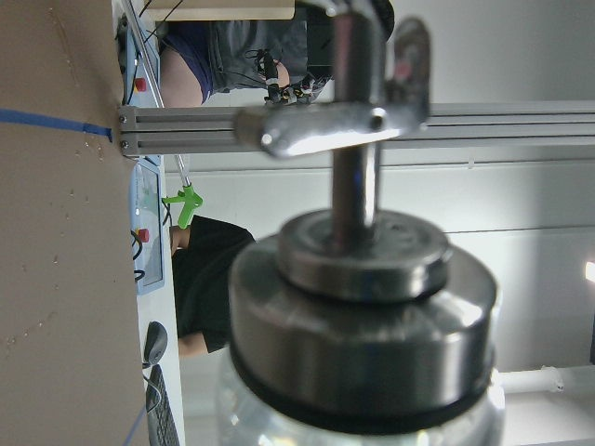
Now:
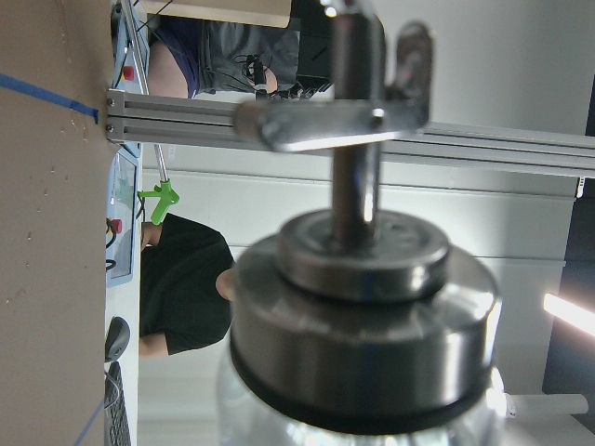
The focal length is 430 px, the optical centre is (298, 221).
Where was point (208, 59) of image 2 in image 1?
[219, 59]
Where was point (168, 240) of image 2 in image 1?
[197, 241]
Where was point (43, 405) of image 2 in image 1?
[86, 418]
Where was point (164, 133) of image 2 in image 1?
[176, 144]
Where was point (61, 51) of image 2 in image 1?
[68, 77]
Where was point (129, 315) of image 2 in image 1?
[165, 319]
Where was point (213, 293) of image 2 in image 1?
hidden
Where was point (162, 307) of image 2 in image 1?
[197, 307]
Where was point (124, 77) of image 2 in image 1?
[136, 89]
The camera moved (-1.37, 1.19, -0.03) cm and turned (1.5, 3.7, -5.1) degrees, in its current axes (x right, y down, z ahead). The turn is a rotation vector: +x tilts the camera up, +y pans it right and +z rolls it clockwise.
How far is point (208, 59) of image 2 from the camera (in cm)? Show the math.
Match in image 1: (219, 59)
Lens distortion: small
Corrected for the turn = (219, 59) rotated by (-1.5, -3.7, 5.1) degrees = (205, 62)
Disparity in x = 205 − 208 = -3 px, too small to triangulate
Depth by eye ≈ 151.2 cm
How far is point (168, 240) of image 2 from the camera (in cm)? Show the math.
Match in image 1: (197, 241)
Lens distortion: small
Corrected for the turn = (197, 241) rotated by (-1.5, -3.7, 5.1) degrees = (165, 242)
Disparity in x = 165 − 168 = -3 px, too small to triangulate
Depth by eye ≈ 159.9 cm
